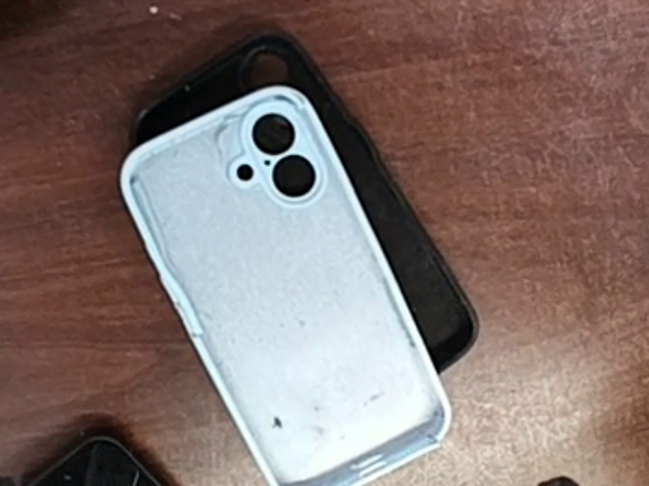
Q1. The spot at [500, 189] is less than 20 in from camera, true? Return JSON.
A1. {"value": true}

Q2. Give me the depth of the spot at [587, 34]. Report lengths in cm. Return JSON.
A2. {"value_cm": 25.0}

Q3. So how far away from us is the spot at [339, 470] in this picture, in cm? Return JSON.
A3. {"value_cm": 23.5}

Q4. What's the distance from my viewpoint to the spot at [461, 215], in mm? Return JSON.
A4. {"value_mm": 251}

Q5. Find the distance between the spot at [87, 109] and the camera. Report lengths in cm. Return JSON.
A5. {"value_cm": 22.9}

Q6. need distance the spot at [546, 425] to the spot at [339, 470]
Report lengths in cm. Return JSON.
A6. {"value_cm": 10.0}

